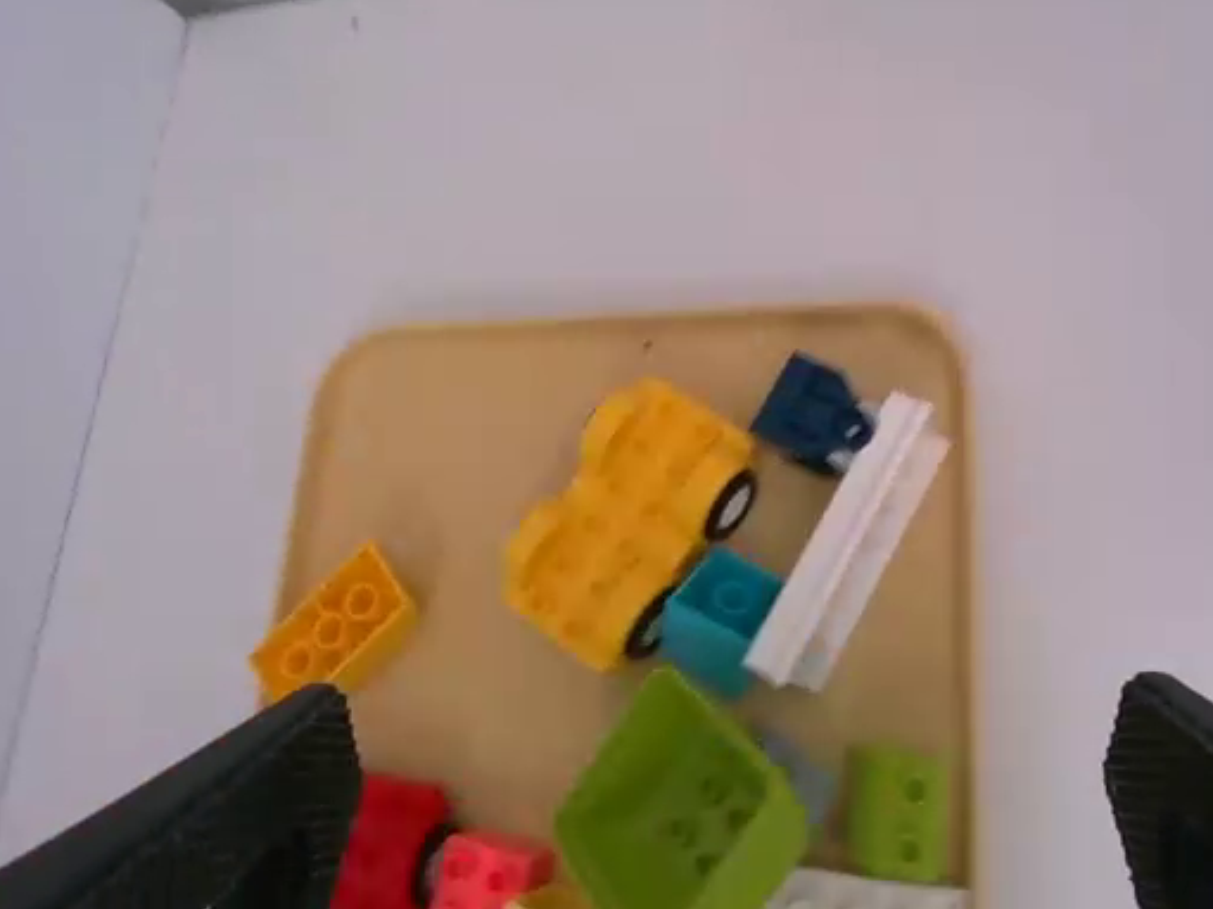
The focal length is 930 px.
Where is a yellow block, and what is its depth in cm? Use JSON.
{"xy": [354, 623], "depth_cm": 35.2}
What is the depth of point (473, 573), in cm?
36.3
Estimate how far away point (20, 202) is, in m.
0.41
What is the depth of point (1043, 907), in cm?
27.7
